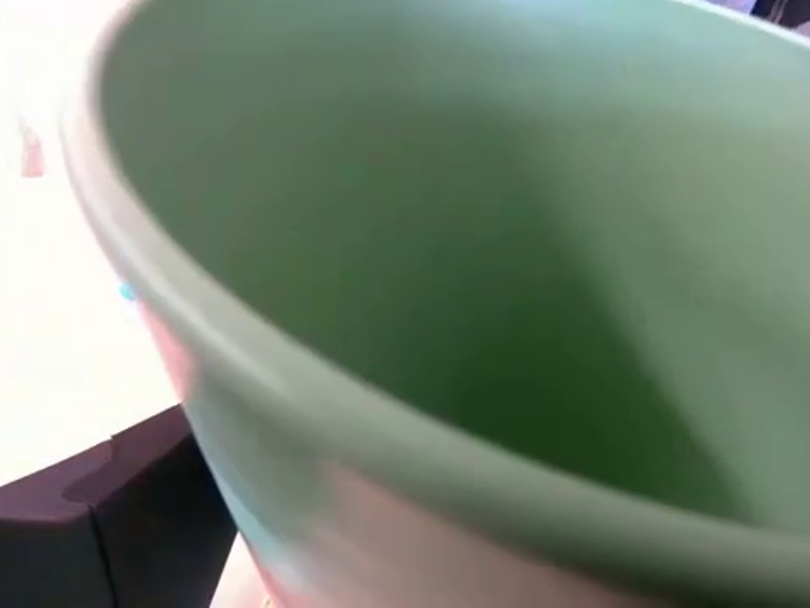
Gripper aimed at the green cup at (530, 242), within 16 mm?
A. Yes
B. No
B. No
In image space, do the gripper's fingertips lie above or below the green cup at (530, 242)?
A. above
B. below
B. below
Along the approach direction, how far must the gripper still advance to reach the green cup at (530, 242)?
6 mm
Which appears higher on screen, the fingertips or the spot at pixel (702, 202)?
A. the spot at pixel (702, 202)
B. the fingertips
A. the spot at pixel (702, 202)
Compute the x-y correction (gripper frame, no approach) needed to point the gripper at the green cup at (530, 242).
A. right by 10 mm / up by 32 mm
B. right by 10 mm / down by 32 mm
A. right by 10 mm / up by 32 mm
